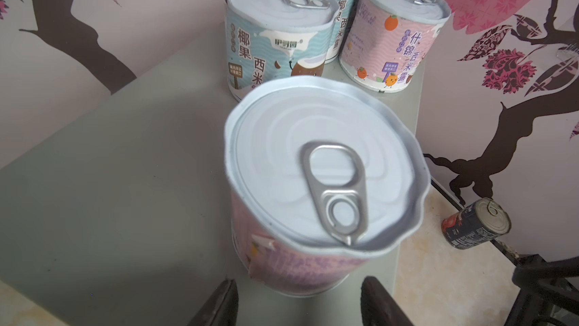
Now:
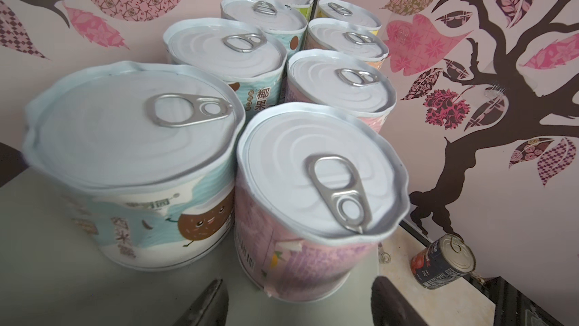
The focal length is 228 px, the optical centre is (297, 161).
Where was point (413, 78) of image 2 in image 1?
[476, 36]
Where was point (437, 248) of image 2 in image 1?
[472, 208]
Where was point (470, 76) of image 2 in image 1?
[543, 34]
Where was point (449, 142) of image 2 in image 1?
[505, 108]
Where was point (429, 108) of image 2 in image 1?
[489, 69]
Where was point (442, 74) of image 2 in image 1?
[510, 32]
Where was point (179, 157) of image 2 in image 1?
[297, 19]
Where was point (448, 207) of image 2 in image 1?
[492, 177]
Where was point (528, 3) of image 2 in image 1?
out of view
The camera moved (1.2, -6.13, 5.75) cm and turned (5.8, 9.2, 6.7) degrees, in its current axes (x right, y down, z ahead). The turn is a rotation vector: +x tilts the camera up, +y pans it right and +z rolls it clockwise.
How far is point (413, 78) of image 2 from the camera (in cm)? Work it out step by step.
Match in image 1: (476, 36)
Lens distortion: small, but non-square pixels can throw off triangulation
Depth ~ 50.4 cm
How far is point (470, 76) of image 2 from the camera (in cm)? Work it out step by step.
Match in image 1: (543, 34)
Lens distortion: small, but non-square pixels can throw off triangulation
Depth ~ 43.9 cm
